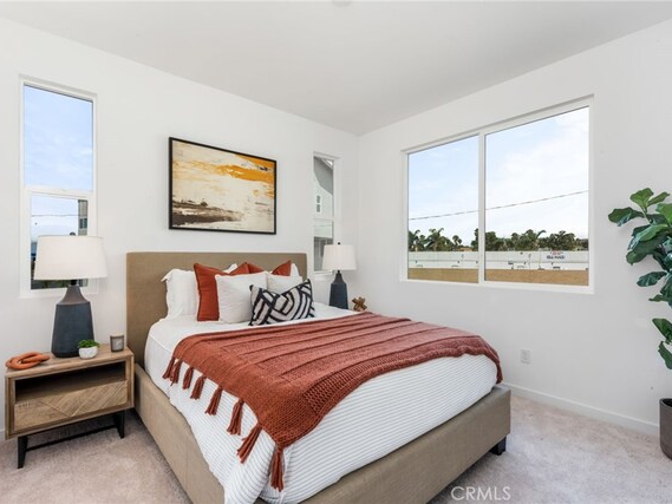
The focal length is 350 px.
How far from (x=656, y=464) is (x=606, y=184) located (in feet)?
5.88

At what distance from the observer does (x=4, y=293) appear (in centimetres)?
229

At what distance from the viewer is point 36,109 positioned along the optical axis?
2509mm

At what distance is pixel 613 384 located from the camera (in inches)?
95.9

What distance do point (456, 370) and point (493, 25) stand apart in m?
2.24

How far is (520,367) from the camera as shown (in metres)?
2.94

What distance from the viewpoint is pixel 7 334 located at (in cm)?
229

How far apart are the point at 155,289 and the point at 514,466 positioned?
2733 millimetres

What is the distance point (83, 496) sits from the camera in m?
1.72

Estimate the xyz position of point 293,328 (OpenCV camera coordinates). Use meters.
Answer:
(-0.26, 0.48, 2.19)

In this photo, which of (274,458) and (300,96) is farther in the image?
(300,96)

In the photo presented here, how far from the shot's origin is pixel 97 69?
2648 millimetres

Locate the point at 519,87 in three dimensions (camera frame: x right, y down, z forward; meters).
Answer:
(1.58, -1.41, 2.95)

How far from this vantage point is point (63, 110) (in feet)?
8.60

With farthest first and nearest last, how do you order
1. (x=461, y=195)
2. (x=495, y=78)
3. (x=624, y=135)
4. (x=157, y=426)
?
(x=461, y=195) > (x=495, y=78) > (x=624, y=135) > (x=157, y=426)

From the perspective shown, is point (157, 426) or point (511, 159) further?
point (511, 159)

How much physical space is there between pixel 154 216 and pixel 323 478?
2480 mm

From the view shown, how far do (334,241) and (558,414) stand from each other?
9.11 feet

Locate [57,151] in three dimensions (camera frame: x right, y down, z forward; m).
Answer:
(-2.02, -0.73, 2.58)

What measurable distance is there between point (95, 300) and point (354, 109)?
2.91 m

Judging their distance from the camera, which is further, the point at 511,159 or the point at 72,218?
the point at 511,159

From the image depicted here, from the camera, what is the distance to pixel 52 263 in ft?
6.85

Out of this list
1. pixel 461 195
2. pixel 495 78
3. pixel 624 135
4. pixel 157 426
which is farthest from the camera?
pixel 461 195
